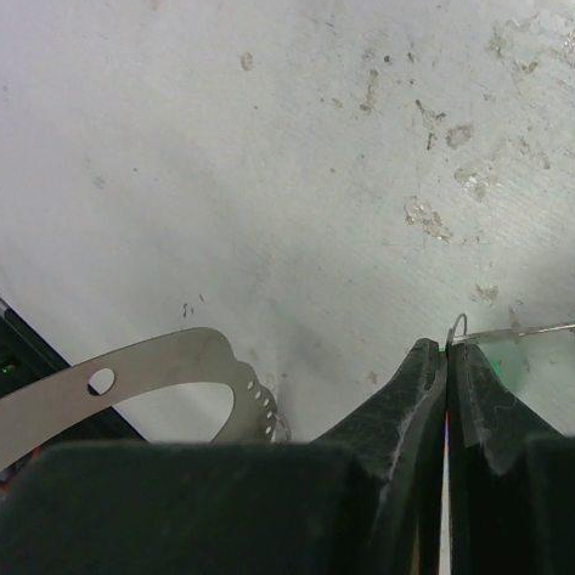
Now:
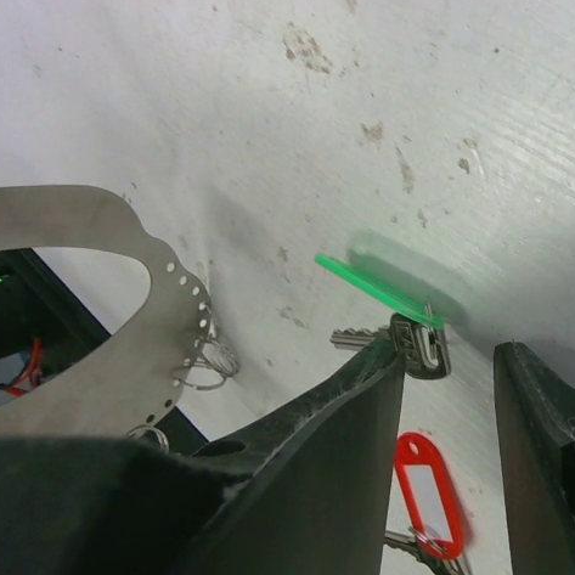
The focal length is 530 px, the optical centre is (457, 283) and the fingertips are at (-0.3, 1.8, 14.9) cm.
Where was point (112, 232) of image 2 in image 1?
[210, 365]
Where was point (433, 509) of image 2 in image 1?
out of view
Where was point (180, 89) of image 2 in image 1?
[279, 227]
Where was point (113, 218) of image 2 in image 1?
[213, 353]
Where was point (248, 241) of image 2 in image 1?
[332, 363]
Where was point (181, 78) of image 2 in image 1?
[282, 219]
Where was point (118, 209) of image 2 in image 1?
[218, 345]
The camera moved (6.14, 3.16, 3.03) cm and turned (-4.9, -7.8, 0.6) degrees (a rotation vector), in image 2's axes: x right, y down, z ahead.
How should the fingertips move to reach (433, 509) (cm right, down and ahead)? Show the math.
In image 1: out of view, so can't triangulate
Depth by eye ≈ 19.4 cm
Right of the camera = (x - centre x) · depth / focal length = (433 - 457) · 19.4 / 530 = -0.9 cm
Down from the camera = (y - centre y) · depth / focal length = (509 - 283) · 19.4 / 530 = 8.3 cm
From the fingertips = (right, down, depth) - fingertips = (-0.9, 8.3, 19.4) - (-0.3, 1.8, 14.9) = (-0.6, 6.5, 4.5) cm
If I closed now, would that point be between the fingertips? no
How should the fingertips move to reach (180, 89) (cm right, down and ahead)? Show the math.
In image 1: (279, 227)
Lens distortion: small
Corrected for the turn = (279, 227) rotated by (4.9, 7.8, -0.6) degrees = (354, 185)
Shift in x = 354 - 180 = 174 px
Pixels from centre = 354 - 457 = -103 px
Depth = (focal length · move right - pixels from centre · move ahead) / shift = (530 · 6.14 - (-103) · 3.03) / 174 = (3254.2 - (-312.09)) / 174 = 3566.29 / 174 = 20.5 cm
Right of the camera = (x - centre x) · depth / focal length = (180 - 457) · 20.5 / 530 = -10.7 cm
Down from the camera = (y - centre y) · depth / focal length = (89 - 283) · 20.5 / 530 = -7.5 cm
From the fingertips = (right, down, depth) - fingertips = (-10.7, -7.5, 20.5) - (-0.3, 1.8, 14.9) = (-10.4, -9.3, 5.6) cm
If I closed now, would that point be between the fingertips? no
